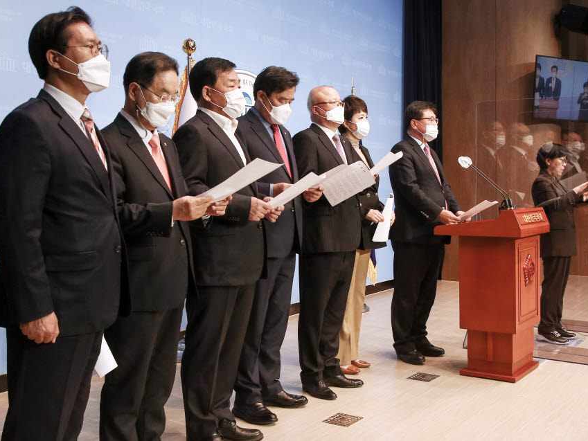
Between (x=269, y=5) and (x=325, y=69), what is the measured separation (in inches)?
41.1

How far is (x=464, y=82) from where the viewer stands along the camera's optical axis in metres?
8.34

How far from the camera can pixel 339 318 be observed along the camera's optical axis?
3610 mm

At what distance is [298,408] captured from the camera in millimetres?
3301

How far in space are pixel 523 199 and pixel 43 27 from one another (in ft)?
12.1

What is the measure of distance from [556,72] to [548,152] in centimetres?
373

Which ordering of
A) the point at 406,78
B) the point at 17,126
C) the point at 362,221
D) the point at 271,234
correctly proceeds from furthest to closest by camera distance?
the point at 406,78 > the point at 362,221 > the point at 271,234 > the point at 17,126

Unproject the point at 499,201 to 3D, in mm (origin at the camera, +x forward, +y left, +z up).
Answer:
(4754, -1505, 137)

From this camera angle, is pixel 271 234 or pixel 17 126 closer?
pixel 17 126

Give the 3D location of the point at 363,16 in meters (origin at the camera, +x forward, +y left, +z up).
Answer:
(7.31, -0.79, 2.30)

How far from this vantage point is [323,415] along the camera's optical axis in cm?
318

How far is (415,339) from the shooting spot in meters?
4.50

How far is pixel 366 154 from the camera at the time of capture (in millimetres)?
4063

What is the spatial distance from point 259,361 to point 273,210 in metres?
0.92

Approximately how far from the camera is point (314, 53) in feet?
21.4

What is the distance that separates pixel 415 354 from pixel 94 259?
2.92 meters

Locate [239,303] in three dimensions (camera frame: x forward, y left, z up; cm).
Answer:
(273, 23, -35)

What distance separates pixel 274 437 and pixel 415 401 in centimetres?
93

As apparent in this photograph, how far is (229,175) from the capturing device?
2683 millimetres

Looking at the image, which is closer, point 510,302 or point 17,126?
point 17,126

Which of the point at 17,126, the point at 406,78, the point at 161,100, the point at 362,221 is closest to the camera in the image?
the point at 17,126

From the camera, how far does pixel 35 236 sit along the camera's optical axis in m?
1.67

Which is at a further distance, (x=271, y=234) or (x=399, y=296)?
(x=399, y=296)
